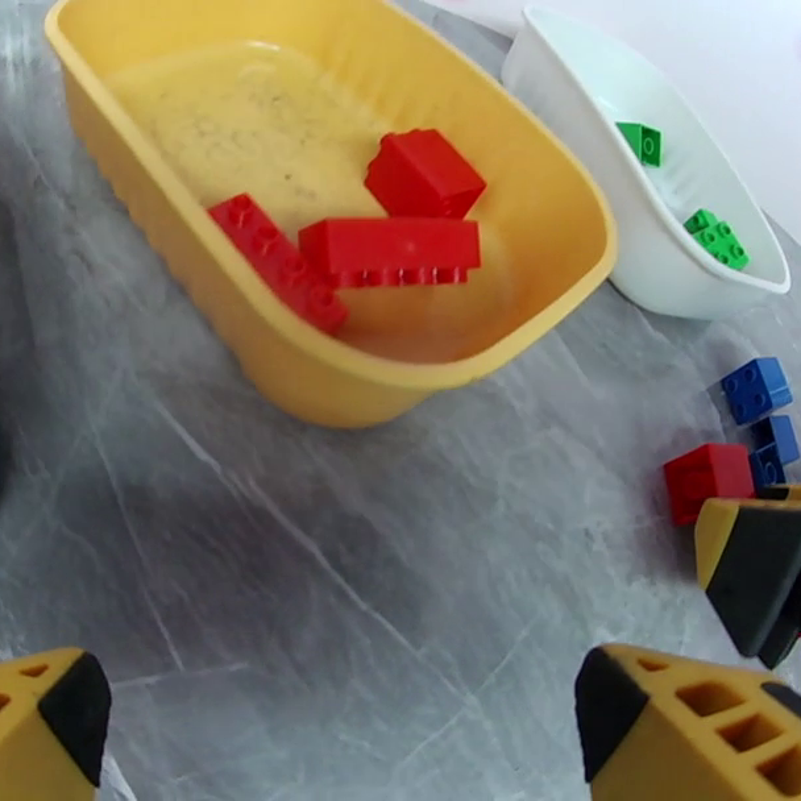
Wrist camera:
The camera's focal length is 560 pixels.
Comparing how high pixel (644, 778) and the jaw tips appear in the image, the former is lower.
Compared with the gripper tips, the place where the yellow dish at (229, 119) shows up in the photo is higher.
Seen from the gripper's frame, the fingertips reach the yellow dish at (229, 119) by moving 0.057 m to the left, 0.102 m up and 0.215 m forward.
